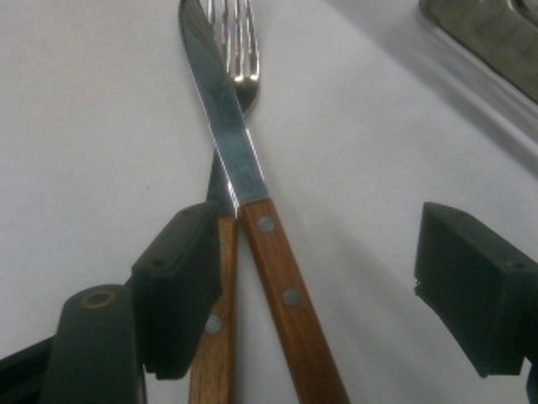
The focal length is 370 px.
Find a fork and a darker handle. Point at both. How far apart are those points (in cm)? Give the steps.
Fork: pixel (234, 31), depth ≈ 16.8 cm
Darker handle: pixel (308, 357), depth ≈ 12.1 cm
Difference across the image ≈ 13.4 cm
Depth difference = 16.8 − 12.1 = 4.7 cm
Straight-line distance = √(difference across the image² + depth difference²) = √(13.4² + 4.7²) = 14.2 cm
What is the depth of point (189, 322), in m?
0.073
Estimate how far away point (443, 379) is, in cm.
12.9
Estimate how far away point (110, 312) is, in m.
0.062
